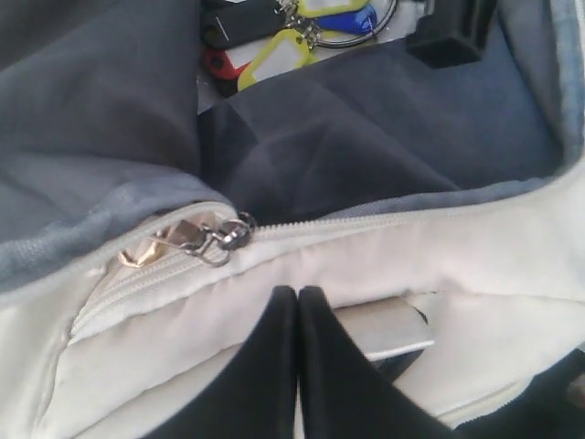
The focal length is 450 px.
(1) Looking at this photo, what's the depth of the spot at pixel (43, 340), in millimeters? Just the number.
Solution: 169
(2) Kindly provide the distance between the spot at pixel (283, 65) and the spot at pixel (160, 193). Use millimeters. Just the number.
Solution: 171
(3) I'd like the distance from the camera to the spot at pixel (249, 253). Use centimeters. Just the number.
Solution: 14.4
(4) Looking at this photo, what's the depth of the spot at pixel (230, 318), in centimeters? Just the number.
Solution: 14.5
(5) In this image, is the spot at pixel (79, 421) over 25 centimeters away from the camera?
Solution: no
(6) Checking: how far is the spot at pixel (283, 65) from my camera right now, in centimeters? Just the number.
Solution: 27.4
